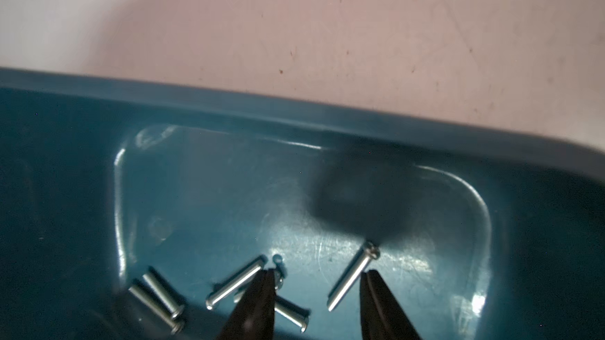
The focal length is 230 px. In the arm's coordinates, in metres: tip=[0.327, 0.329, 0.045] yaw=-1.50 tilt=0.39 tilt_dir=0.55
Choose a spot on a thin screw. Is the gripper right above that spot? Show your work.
Thin screw: pixel (368, 253)
Going straight down, the gripper lands at: (335, 244)
Offset right in the picture ≈ 0.018 m
Offset up in the picture ≈ -0.003 m
Picture right, in the arm's axes = (cos(yaw), sin(yaw)) = (cos(-1.50), sin(-1.50)) = (0.071, -0.997)
Picture up, in the arm's axes = (-sin(yaw), cos(yaw)) = (0.997, 0.071)
Move = offset right × picture right + offset up × picture up = 0.018 × (0.071, -0.997) + (-0.003) × (0.997, 0.071) = (-0.002, -0.018) m
Goal = tip + move = (0.327, 0.329) + (-0.002, -0.018) = (0.325, 0.311) m
Length of the move = √((-0.002)² + (-0.018)²) = 0.018 m
Lined up (within 0.02 m)? 0.018 < 0.02, so yes
